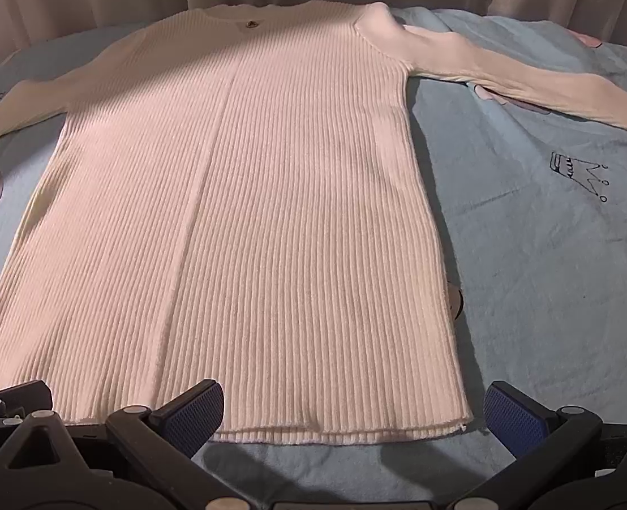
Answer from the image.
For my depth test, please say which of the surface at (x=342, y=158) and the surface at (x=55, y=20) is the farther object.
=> the surface at (x=55, y=20)
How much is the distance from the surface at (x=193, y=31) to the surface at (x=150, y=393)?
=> 47.0 cm
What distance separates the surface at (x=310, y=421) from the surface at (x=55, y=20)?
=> 84.3 cm
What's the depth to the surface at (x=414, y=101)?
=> 38.2 cm
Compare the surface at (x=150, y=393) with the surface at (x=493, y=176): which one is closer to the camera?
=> the surface at (x=150, y=393)
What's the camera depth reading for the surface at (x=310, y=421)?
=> 20.9 cm
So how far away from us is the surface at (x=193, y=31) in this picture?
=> 49.3 cm
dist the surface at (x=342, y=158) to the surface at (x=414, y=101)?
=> 11.8 cm
